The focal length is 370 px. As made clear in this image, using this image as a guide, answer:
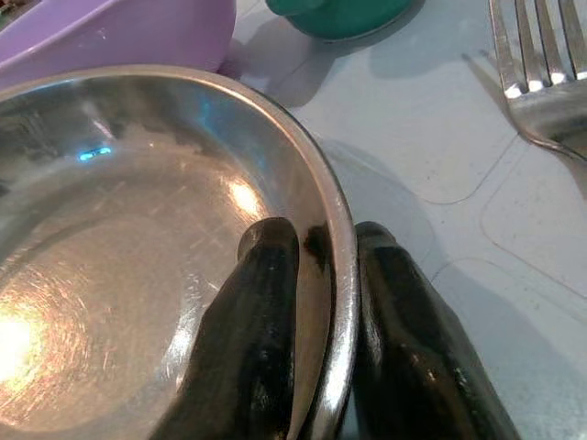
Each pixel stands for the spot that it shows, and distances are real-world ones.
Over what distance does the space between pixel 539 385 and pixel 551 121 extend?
0.075 metres

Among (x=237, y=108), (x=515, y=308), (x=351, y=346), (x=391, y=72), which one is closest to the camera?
(x=351, y=346)

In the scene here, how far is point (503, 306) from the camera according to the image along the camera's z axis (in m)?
0.093

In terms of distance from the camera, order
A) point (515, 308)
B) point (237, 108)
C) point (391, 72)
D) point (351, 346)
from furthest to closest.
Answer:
point (391, 72), point (237, 108), point (515, 308), point (351, 346)

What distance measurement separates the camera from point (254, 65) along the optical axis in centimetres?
21.3

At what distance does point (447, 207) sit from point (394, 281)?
0.057 metres

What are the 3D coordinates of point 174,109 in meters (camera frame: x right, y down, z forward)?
(-0.043, -0.038, 0.136)

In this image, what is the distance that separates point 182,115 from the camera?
0.448 ft

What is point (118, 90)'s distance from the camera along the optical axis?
137 mm

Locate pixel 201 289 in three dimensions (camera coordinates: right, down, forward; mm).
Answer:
(-29, 24, 118)

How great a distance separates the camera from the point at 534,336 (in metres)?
0.087

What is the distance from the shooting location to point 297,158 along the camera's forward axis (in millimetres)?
98

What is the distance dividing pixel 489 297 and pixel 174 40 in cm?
15.9

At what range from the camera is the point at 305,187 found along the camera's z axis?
0.320ft

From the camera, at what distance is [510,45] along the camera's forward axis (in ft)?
0.411

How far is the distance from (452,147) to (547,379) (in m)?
0.074

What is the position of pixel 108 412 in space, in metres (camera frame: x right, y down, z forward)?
(-0.052, 0.056, 0.105)

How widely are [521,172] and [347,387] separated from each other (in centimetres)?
8.6

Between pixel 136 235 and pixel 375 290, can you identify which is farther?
pixel 136 235

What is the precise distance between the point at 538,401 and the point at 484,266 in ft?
0.110

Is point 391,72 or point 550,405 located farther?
point 391,72

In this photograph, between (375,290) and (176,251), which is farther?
(176,251)

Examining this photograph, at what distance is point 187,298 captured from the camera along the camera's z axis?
0.117 metres
